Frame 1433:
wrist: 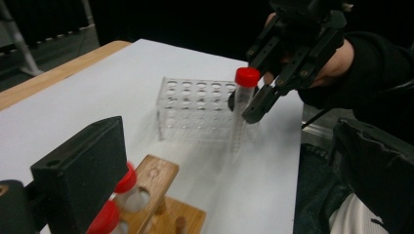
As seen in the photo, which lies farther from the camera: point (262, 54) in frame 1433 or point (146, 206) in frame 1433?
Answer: point (262, 54) in frame 1433
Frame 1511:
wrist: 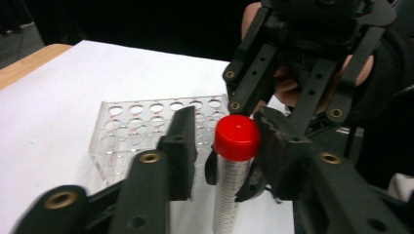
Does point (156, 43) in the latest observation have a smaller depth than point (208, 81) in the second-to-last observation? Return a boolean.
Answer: false
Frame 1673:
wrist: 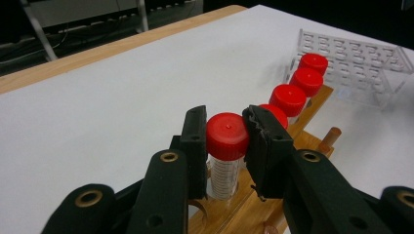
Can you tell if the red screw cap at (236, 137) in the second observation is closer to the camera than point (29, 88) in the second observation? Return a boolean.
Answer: true
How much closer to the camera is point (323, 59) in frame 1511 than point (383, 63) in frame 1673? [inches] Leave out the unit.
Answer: 7.1
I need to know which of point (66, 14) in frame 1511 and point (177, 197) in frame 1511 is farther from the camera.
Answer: point (66, 14) in frame 1511
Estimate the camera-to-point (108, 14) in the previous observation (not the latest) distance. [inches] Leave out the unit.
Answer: 43.5
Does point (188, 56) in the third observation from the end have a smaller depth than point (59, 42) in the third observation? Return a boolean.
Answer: true
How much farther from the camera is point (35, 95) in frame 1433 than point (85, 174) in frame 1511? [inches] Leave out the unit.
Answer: 6.1
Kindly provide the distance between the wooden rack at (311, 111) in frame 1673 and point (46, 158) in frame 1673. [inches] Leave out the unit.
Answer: 11.4
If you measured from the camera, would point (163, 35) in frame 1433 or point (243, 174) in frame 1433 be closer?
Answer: point (243, 174) in frame 1433
